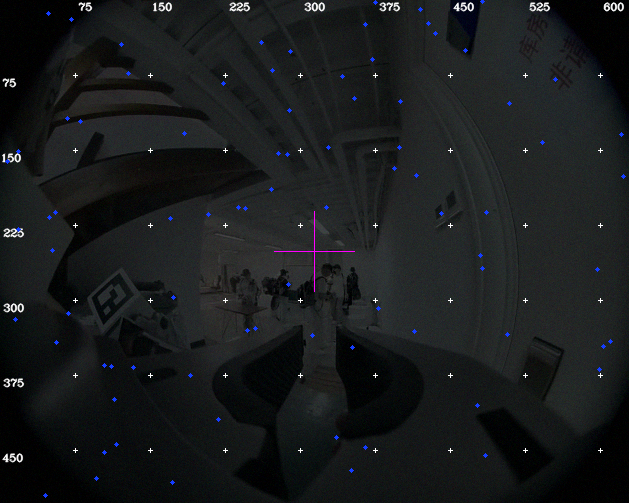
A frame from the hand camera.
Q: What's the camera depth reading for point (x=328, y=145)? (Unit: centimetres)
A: Somewhere near 138.7 cm.
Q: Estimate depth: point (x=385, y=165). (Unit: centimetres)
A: Roughly 113.9 cm.
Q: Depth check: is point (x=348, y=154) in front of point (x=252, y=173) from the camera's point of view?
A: yes
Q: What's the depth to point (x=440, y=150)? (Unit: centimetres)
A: Around 38.5 cm.
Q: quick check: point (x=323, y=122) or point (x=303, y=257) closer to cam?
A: Looks like point (x=323, y=122).
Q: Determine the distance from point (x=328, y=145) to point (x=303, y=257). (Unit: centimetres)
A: My estimate is 344.0 cm.
